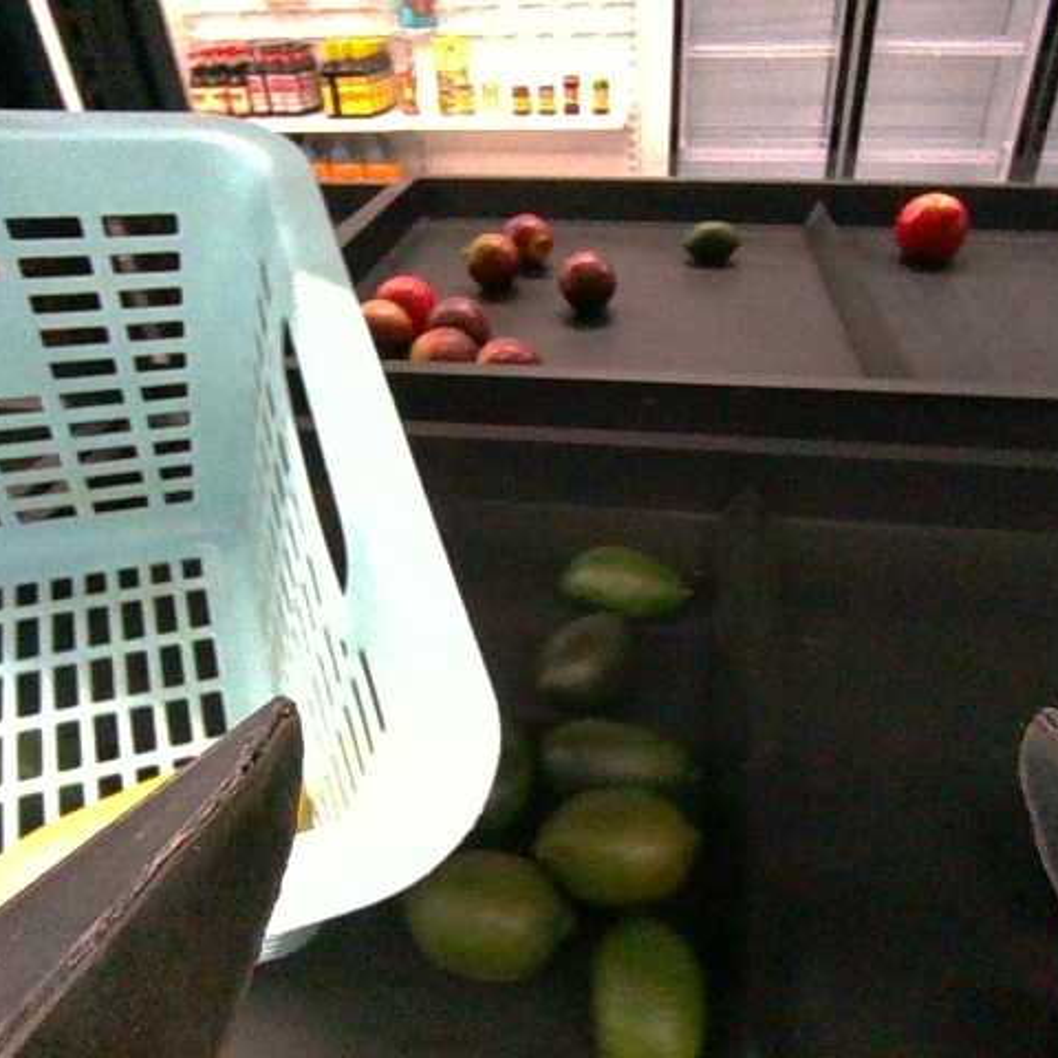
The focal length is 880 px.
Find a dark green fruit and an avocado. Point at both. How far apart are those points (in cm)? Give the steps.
Dark green fruit: at (715, 245), depth ≈ 123.6 cm
Avocado: at (616, 843), depth ≈ 46.4 cm
Gap across the image ≈ 59.8 cm
Depth gap = 123.6 − 46.4 = 77.2 cm
Distance = √(gap across the image² + depth gap²) = √(59.8² + 77.2²) = 97.7 cm
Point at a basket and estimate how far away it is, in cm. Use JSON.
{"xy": [150, 397], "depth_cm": 36.8}
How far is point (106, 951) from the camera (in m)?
0.07
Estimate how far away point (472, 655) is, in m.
0.20
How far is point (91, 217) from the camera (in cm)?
30.8
